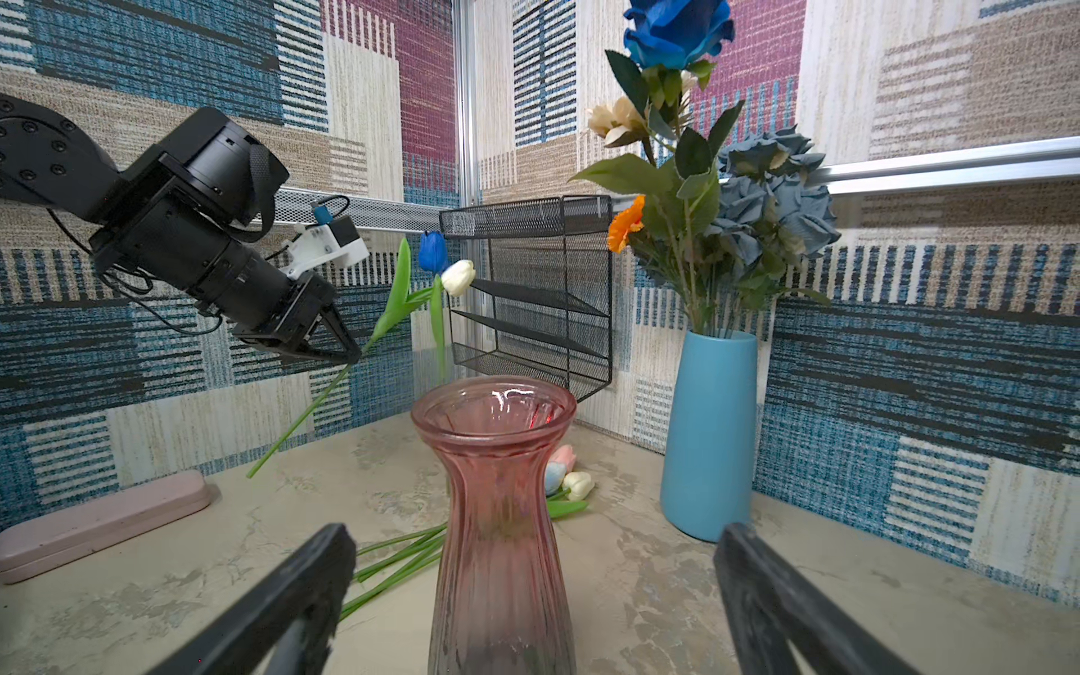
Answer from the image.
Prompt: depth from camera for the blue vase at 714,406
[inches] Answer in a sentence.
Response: From the viewpoint of this photo, the blue vase at 714,406 is 15.8 in away.

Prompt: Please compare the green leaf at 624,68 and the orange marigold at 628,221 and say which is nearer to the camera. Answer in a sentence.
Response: Comparing the green leaf at 624,68 with the orange marigold at 628,221, the nearer to the camera is the green leaf.

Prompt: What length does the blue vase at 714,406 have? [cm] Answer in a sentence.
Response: The actual length of the blue vase at 714,406 is close to 21.0 cm.

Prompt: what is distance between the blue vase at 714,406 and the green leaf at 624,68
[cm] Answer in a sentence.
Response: The Euclidean distance from the blue vase at 714,406 to the green leaf at 624,68 measures 30.8 cm.

